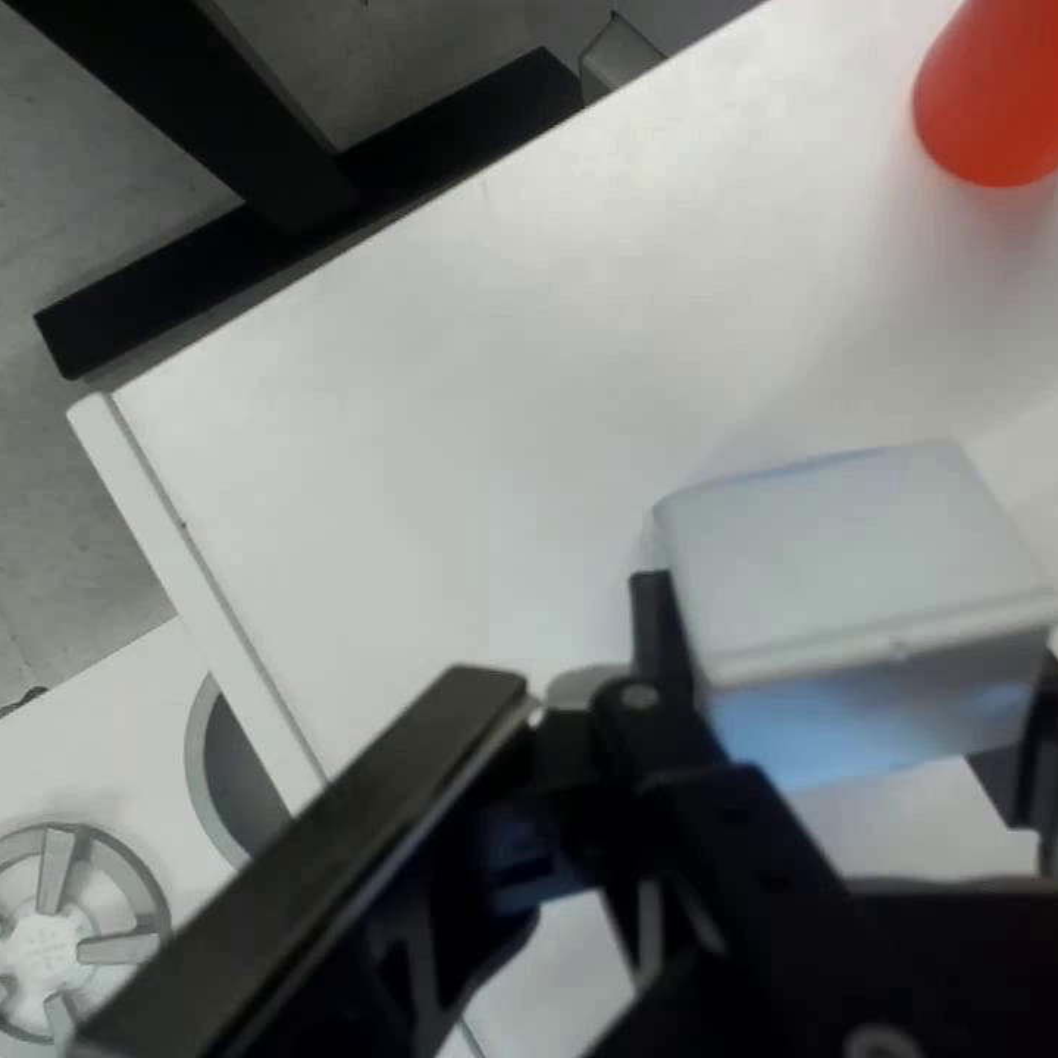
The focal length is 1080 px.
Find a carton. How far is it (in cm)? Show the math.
Pixel: (866, 575)
Endpoints: (690, 652), (1045, 571)
Span in pixels = √((1045 - 690)² + (652 - 571)²) = 364 px
True span ≈ 4.5 cm
Depth = focal length · true span / span in pixels = 1080 · 4.5 / 364 = 13.4 cm
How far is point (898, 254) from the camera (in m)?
0.218
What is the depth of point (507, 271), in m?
0.221
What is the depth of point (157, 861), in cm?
60.7
